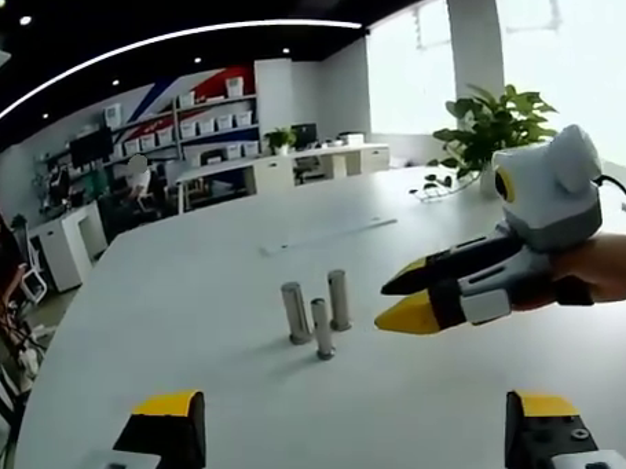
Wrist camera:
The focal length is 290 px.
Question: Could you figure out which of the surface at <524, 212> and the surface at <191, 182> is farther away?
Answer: surface at <191, 182>

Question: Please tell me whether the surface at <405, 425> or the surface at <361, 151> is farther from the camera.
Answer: surface at <361, 151>

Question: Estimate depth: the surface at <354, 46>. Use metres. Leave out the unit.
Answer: 4.19

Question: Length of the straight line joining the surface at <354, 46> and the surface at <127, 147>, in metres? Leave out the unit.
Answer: 4.19

